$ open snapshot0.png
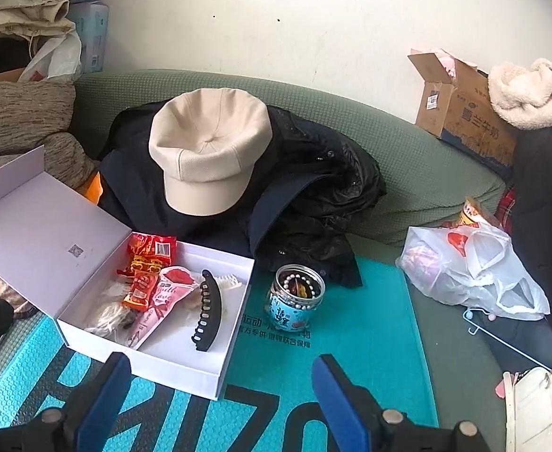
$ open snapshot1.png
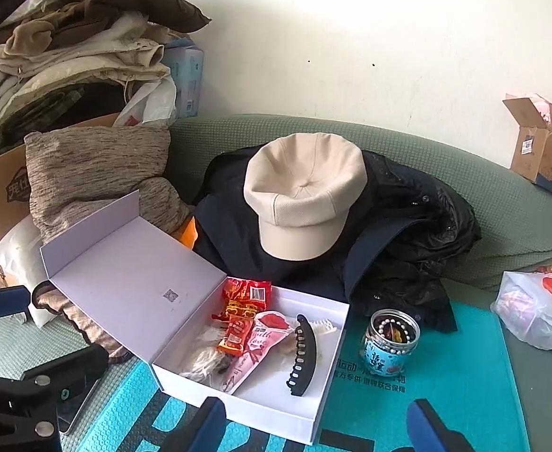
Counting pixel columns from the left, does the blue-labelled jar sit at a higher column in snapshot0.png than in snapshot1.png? No
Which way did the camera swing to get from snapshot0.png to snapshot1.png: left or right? Left
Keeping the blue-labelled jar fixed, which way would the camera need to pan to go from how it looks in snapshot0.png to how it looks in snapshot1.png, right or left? Left
